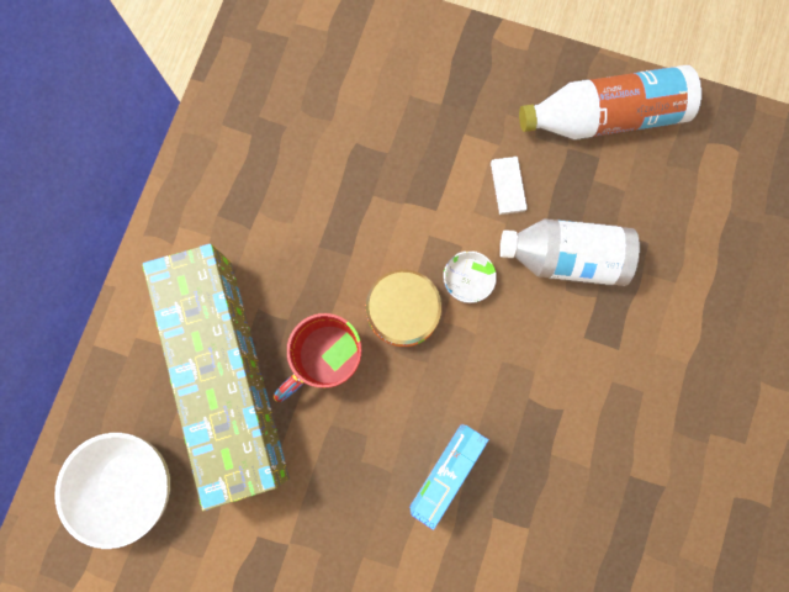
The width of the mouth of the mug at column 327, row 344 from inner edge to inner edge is 7.3 cm.
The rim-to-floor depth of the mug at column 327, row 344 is 5.6 cm.
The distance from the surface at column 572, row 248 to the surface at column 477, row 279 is 11.6 cm.
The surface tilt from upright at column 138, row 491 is 90 deg.
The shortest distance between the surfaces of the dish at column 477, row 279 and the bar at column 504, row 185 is 6.1 cm.
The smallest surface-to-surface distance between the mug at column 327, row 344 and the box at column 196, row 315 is 1.3 cm.
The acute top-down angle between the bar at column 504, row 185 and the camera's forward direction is 9 deg.
